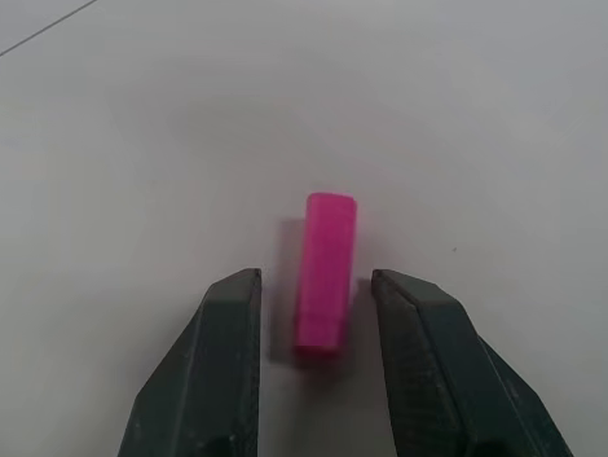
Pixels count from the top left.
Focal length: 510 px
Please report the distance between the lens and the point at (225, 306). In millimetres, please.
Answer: Its depth is about 76 millimetres.
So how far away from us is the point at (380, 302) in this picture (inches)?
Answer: That's 3.6 inches.
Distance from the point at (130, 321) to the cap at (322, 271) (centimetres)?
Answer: Somewhere around 3.8 centimetres.
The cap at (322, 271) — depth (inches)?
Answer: Approximately 3.6 inches.
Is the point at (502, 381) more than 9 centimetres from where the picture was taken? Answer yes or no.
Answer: No
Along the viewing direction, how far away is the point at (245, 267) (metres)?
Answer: 0.103 metres.
